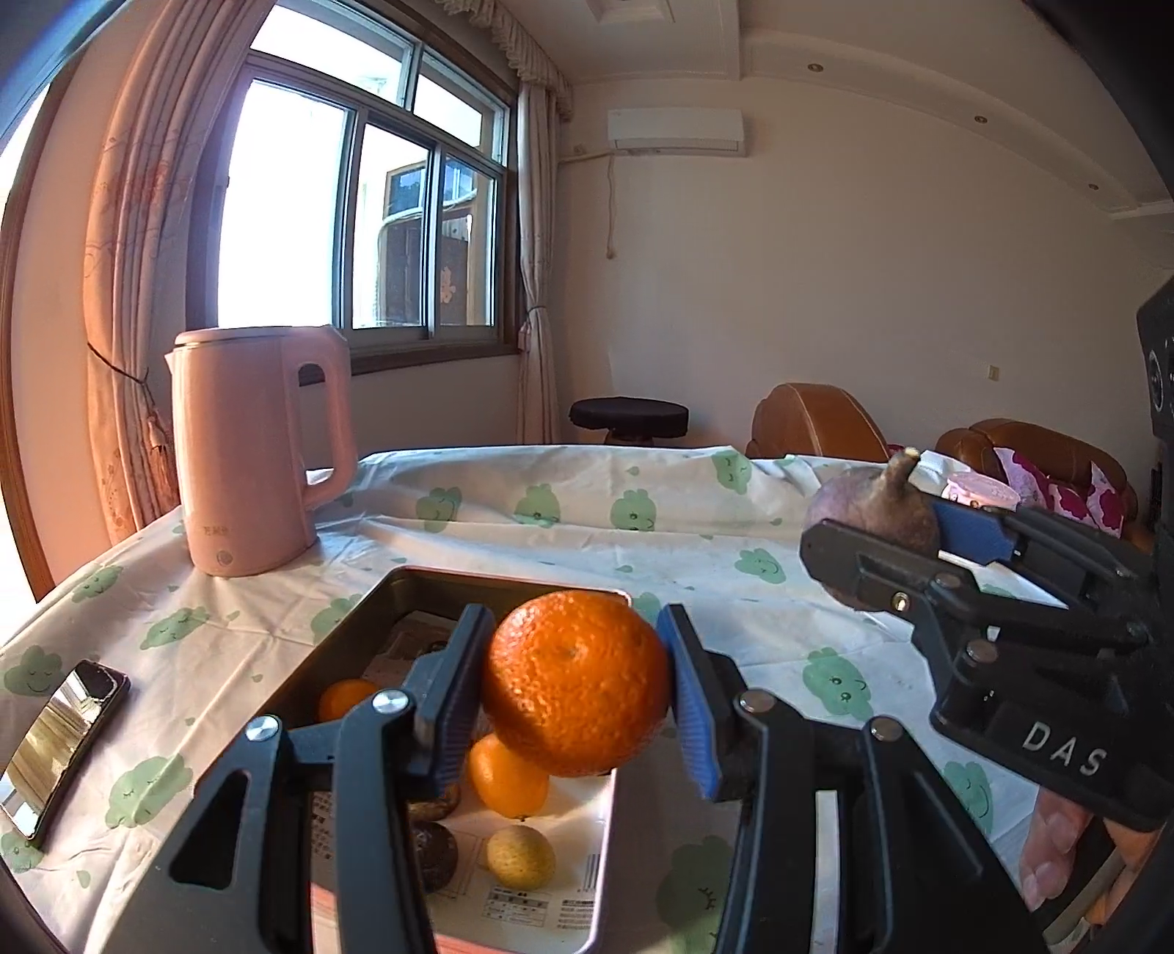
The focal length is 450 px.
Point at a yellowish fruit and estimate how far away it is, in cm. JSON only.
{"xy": [522, 856], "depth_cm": 12.0}
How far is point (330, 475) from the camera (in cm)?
37.5
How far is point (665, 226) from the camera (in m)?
2.19
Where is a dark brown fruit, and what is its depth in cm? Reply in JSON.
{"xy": [434, 856], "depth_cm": 11.5}
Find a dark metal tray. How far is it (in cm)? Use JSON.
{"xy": [382, 610], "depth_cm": 25.2}
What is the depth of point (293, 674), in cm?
16.5
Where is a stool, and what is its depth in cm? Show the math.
Position in the image: (628, 419)
Edges: (569, 419), (688, 423)
Apparent size = √((688 − 569)² + (423 − 419)²) = 119 px
True size ≈ 58.2 cm
Distance from the camera = focal length × true size / apparent size = 450 × 58.2 / 119 = 220.1 cm
